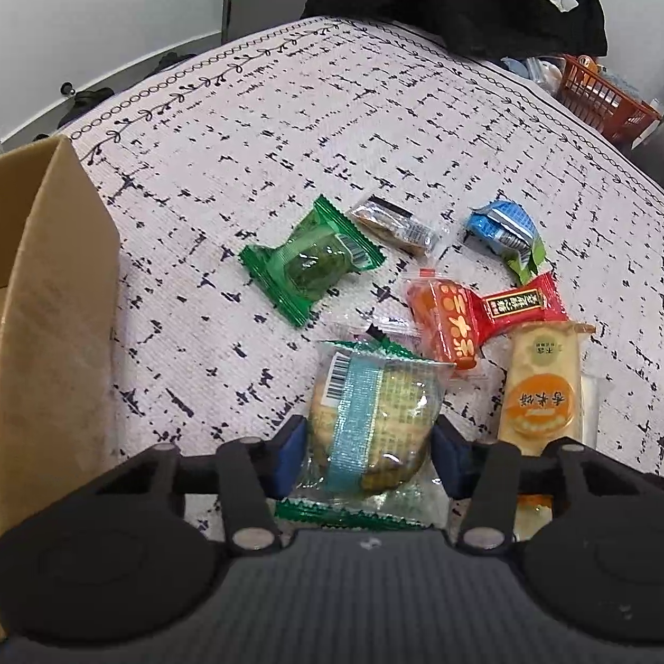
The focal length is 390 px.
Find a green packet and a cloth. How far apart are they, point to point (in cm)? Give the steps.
Green packet: pixel (324, 248), depth: about 19.4 cm
Cloth: pixel (204, 161), depth: about 24.4 cm
Difference across the image: about 12.3 cm
Depth difference = 24.4 - 19.4 = 5.0 cm
Total distance = sqrt(difference across the image^2 + depth difference^2) = sqrt(12.3^2 + 5.0^2) = 13.3 cm
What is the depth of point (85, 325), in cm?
13.3
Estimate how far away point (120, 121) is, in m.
0.246
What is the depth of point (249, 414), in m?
0.177
